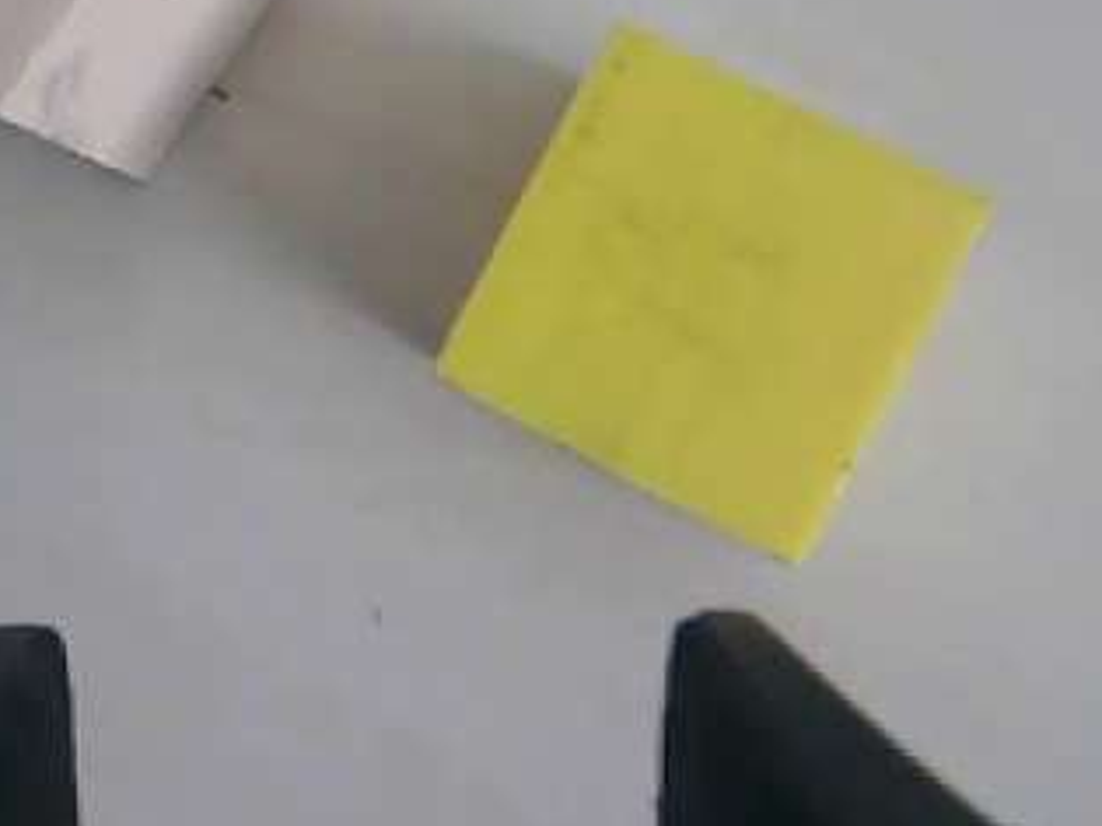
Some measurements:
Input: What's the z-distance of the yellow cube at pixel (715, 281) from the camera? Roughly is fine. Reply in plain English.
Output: The depth of the yellow cube at pixel (715, 281) is 25 cm.
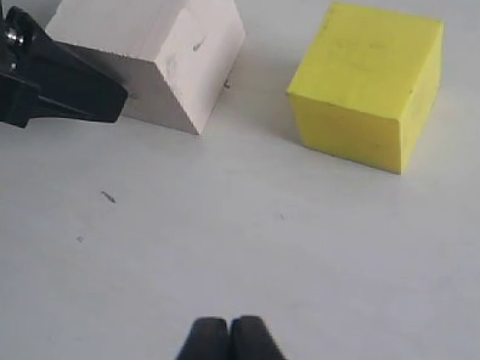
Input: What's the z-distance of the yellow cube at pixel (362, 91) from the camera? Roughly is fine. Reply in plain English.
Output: The depth of the yellow cube at pixel (362, 91) is 30 cm.
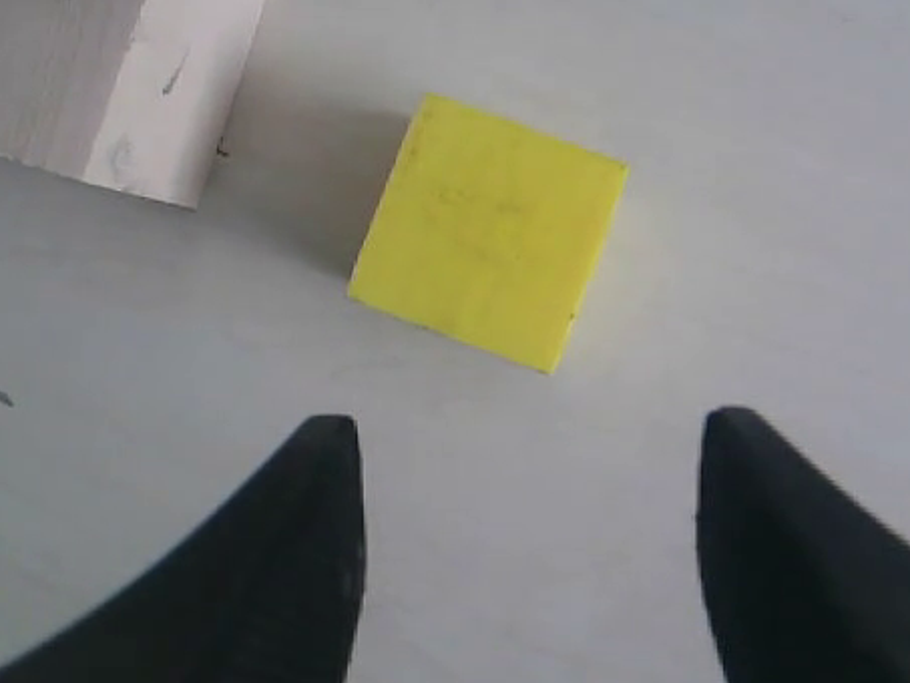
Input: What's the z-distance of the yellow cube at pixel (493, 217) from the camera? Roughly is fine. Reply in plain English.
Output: The depth of the yellow cube at pixel (493, 217) is 26 cm.
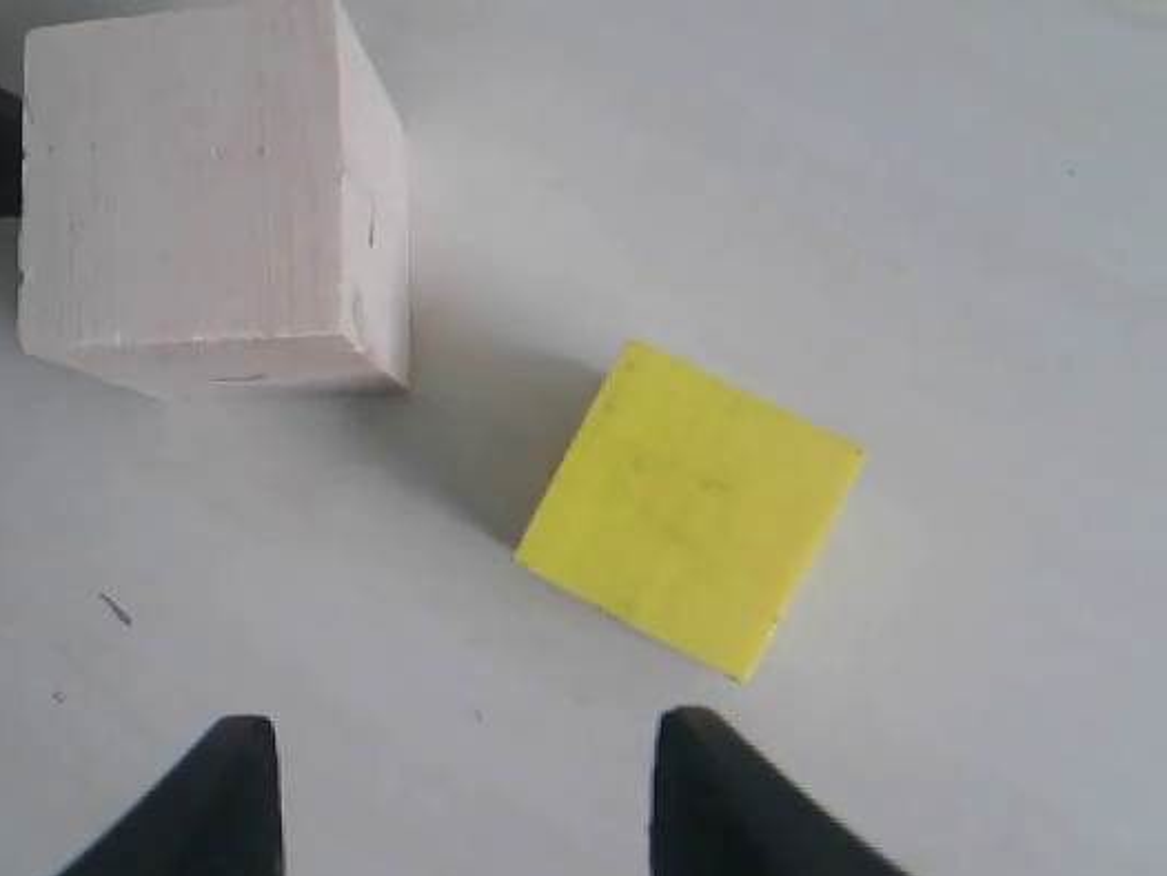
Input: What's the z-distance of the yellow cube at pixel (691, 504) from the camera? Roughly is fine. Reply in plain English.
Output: The depth of the yellow cube at pixel (691, 504) is 25 cm.
